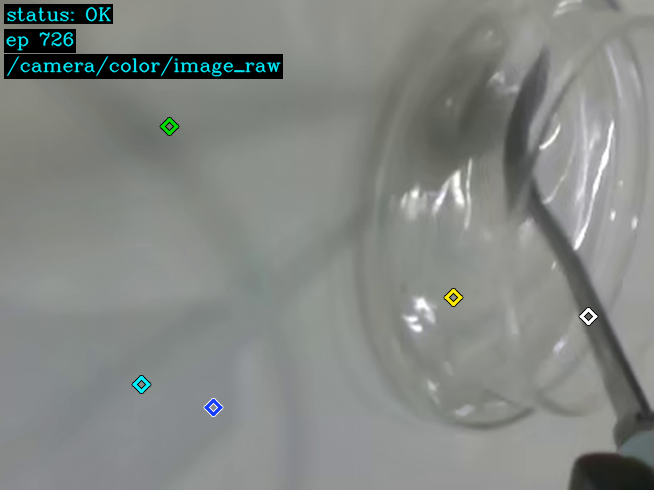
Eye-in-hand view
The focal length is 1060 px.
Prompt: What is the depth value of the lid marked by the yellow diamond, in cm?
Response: approx. 22.4 centimetres

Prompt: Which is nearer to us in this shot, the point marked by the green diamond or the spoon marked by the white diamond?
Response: the point marked by the green diamond

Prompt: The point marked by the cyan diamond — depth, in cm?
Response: approx. 16.2 centimetres

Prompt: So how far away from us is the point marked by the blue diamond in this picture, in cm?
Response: approx. 17.5 centimetres

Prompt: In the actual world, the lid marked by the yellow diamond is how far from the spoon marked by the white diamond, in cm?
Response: approx. 6.5 centimetres

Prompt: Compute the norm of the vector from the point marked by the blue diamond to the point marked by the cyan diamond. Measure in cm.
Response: approx. 1.7 centimetres

